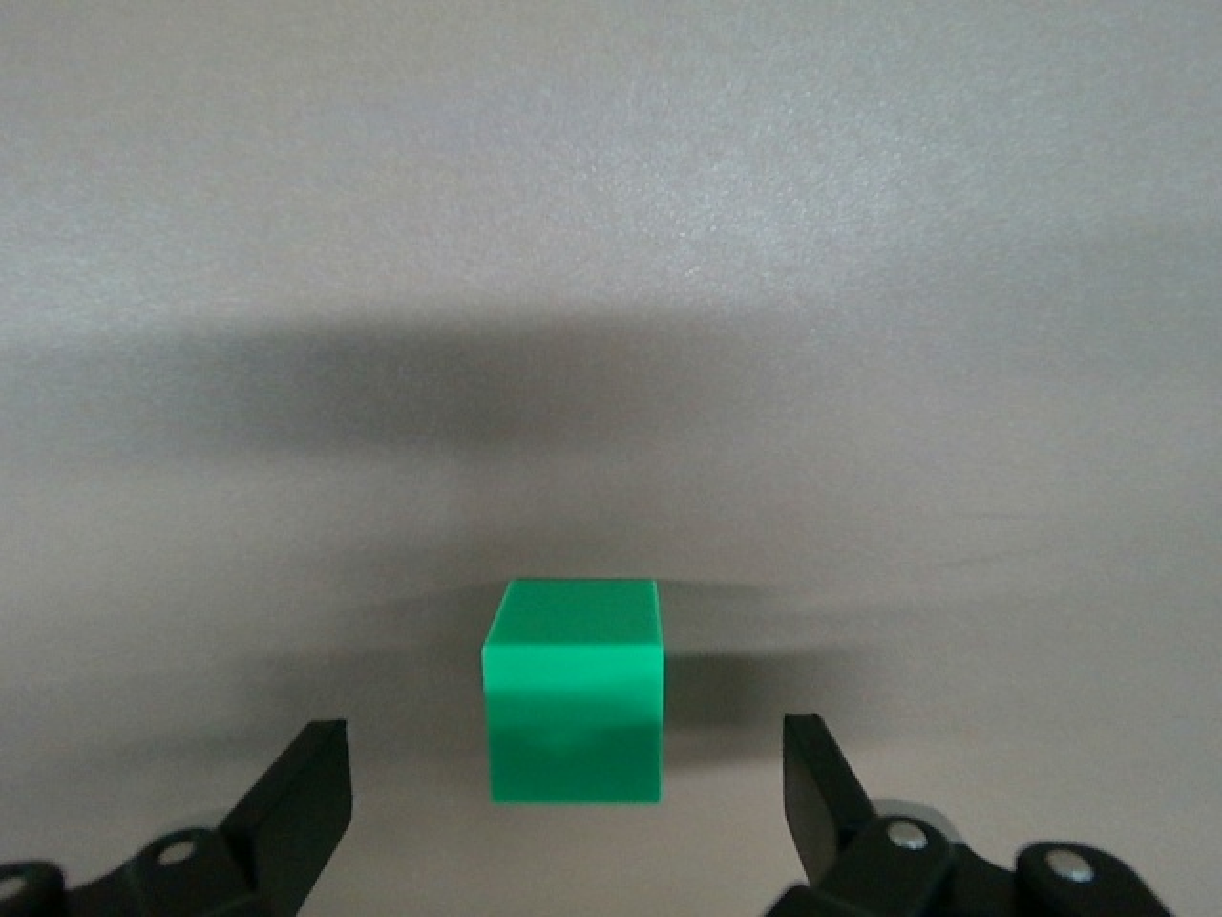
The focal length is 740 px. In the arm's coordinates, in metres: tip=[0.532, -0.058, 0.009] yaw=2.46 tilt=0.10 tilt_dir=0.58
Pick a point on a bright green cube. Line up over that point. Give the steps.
Bright green cube: at (573, 719)
Where the gripper would land: (567, 730)
Gap right in the picture: about 0.003 m
Gap up in the picture: about 0.013 m
Picture right, in the arm's axes = (cos(yaw), sin(yaw)) = (cos(2.46), sin(2.46)) = (-0.777, 0.630)
Picture up, in the arm's axes = (-sin(yaw), cos(yaw)) = (-0.630, -0.777)
Move = gap right * picture right + gap up * picture up = 0.003 * (-0.777, 0.630) + 0.013 * (-0.630, -0.777) = (-0.011, -0.008) m
Target = tip + move = (0.532, -0.058) + (-0.011, -0.008) = (0.521, -0.066) m
Distance to move = sqrt((-0.011)^2 + (-0.008)^2) = 0.014 m
Already lined up (within 0.02 m)? 0.014 < 0.02, so yes
